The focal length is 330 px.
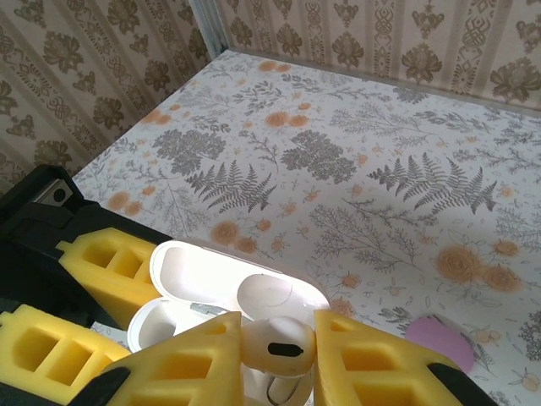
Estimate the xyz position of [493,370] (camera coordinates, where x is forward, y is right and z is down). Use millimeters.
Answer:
(301, 204, 155)

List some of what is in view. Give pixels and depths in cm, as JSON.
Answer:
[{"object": "floral tabletop", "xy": [380, 169], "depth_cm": 46.8}, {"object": "white earbud", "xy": [275, 342], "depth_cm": 7.9}]

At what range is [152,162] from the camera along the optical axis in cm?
59.2

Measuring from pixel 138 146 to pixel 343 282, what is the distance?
0.47m

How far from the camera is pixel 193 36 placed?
0.79 meters

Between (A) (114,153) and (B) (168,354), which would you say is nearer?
(B) (168,354)

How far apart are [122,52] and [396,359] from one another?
776mm

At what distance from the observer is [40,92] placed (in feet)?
1.95

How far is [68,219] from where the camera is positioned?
12.0 centimetres

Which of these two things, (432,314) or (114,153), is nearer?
(432,314)

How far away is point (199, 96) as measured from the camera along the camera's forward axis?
68.8 centimetres

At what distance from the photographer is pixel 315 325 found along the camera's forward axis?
3.22 inches

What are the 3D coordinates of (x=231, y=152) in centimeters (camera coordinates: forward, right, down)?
(56.1, -7.1, -8.5)

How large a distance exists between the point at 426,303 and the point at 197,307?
0.32 meters

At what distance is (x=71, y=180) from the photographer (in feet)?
0.49

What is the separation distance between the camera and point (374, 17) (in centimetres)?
54.9

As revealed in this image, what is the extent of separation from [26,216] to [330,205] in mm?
371

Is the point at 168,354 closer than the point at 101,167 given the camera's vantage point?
Yes
